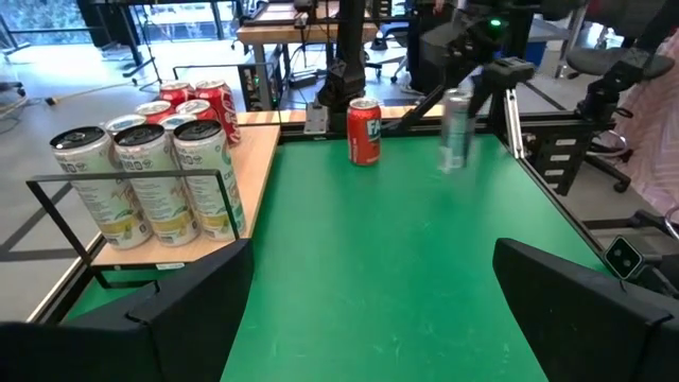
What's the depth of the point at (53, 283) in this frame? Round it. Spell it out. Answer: One hundred forty-one centimetres
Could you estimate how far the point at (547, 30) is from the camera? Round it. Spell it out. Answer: Three hundred three centimetres
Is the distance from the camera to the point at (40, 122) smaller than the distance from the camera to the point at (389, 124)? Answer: No
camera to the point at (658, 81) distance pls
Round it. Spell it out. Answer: One hundred eighty-two centimetres
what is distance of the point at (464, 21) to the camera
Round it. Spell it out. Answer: Forty-seven centimetres
